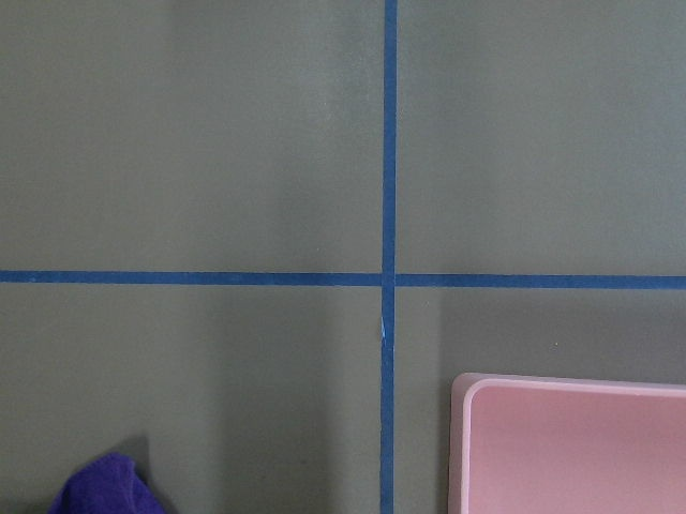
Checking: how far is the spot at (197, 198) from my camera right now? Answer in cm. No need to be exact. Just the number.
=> 41
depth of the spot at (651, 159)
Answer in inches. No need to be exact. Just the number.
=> 15
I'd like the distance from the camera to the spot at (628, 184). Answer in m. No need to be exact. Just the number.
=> 0.39
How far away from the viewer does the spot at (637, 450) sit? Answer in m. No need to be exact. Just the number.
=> 0.36
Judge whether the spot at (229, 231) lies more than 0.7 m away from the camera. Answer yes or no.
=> no
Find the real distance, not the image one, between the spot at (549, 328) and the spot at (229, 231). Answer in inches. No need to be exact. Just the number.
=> 10
